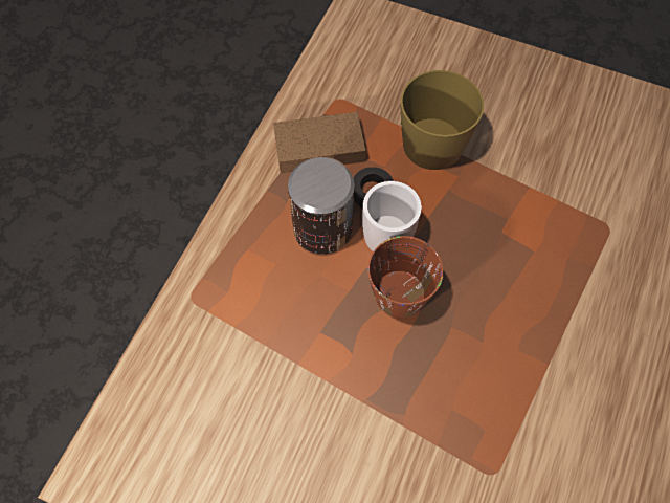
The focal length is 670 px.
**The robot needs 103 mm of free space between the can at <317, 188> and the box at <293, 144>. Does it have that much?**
No

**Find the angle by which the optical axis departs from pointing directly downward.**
Approx. 26 degrees

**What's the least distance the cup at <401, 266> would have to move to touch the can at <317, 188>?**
Approx. 49 mm

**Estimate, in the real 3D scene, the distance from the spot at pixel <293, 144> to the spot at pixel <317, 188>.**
Approx. 148 mm

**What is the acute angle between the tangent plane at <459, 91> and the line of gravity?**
Approx. 6 degrees

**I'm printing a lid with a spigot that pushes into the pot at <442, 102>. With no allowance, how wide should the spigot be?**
Approx. 97 mm

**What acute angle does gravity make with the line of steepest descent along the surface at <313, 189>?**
Approx. 90 degrees

